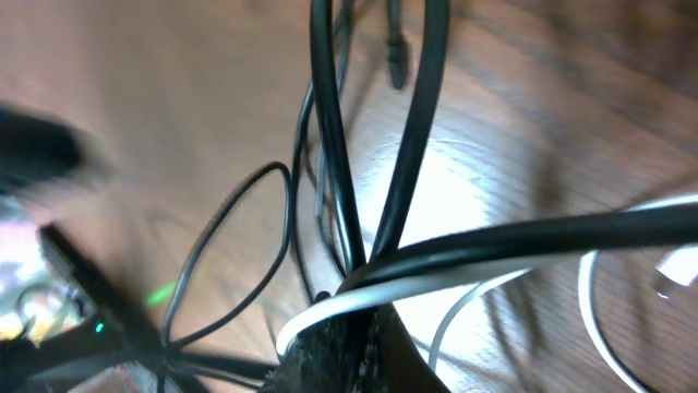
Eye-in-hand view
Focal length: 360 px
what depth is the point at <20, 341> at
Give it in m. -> 0.379
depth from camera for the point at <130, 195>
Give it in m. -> 0.348
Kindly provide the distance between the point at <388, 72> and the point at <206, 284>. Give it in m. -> 0.252
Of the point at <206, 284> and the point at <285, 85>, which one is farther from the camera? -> point at <206, 284>
